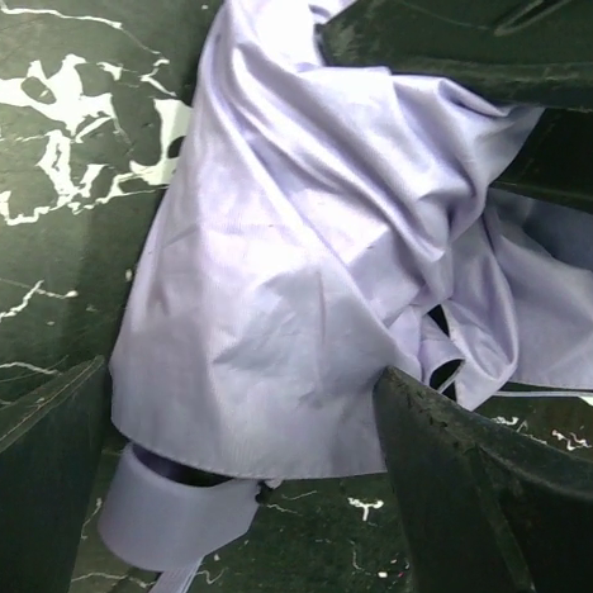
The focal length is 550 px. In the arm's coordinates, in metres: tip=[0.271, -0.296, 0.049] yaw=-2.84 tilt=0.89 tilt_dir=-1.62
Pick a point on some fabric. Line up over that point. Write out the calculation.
Fabric: at (333, 227)
Going straight down, the gripper lands at: (238, 374)
Gap right in the picture ≈ 0.011 m
Gap up in the picture ≈ 0.038 m
Picture right, in the arm's axes = (cos(yaw), sin(yaw)) = (cos(-2.84), sin(-2.84)) = (-0.955, -0.297)
Picture up, in the arm's axes = (-sin(yaw), cos(yaw)) = (0.297, -0.955)
Move = gap right × picture right + gap up × picture up = 0.011 × (-0.955, -0.297) + 0.038 × (0.297, -0.955) = (0.001, -0.040) m
Goal = tip + move = (0.271, -0.296) + (0.001, -0.040) = (0.272, -0.336) m
Distance to move = √(0.001² + (-0.040)²) = 0.040 m
Lined up before the move (within 0.02 m)? 0.040 ≥ 0.02, so no
